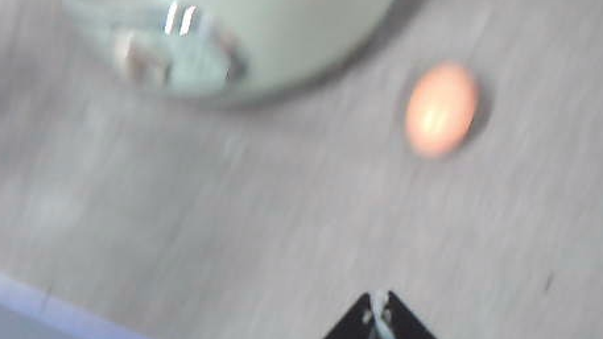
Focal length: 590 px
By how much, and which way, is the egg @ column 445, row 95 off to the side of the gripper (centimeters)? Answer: right by 4.3 cm
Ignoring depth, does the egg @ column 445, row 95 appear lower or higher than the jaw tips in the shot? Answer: higher
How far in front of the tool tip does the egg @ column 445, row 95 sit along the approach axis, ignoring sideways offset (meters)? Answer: approx. 0.259 m
